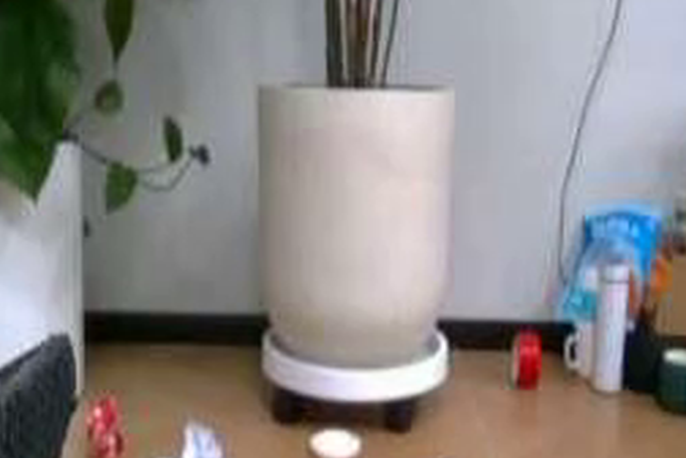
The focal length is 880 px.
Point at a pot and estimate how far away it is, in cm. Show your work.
Pixel: (352, 162)
Edges: (262, 227), (447, 227)
Size in pixels = 447 - 262 = 185 px
Actual size ≈ 36.2 cm
Distance = focal length · actual size / size in pixels = 880 · 36.2 / 185 = 172.2 cm
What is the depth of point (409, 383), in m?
1.725
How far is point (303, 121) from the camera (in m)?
1.629
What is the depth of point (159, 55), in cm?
210.1
